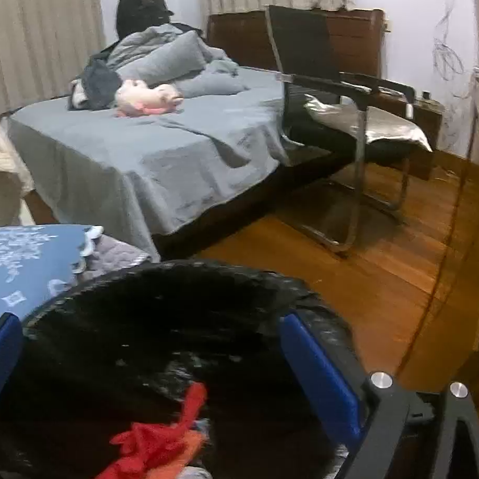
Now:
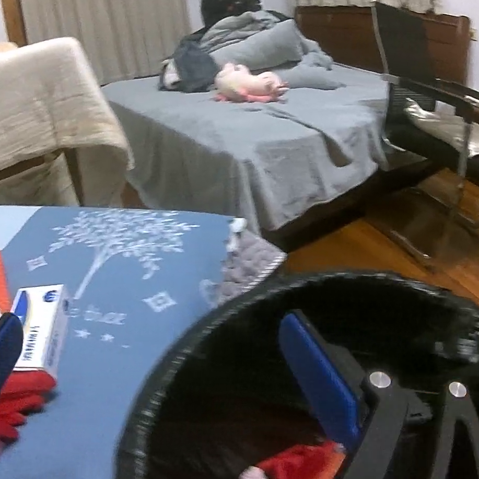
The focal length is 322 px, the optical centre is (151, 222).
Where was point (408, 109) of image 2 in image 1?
[307, 105]
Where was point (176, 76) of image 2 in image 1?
[83, 95]
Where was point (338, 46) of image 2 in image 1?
[248, 50]
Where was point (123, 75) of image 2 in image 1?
[40, 96]
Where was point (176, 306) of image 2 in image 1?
[25, 301]
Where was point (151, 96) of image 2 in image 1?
[60, 117]
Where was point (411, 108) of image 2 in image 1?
[310, 103]
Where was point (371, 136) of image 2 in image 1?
[269, 135]
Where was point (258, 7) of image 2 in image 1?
[167, 20]
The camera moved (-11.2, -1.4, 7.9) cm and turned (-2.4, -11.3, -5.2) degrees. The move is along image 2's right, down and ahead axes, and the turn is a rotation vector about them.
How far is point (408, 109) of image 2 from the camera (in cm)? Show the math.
Same point in image 1: (307, 105)
Lens distortion: too large to triangulate
Depth ≈ 88.8 cm
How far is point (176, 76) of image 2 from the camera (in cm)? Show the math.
Same point in image 1: (83, 95)
Lens distortion: too large to triangulate
Depth ≈ 161.7 cm
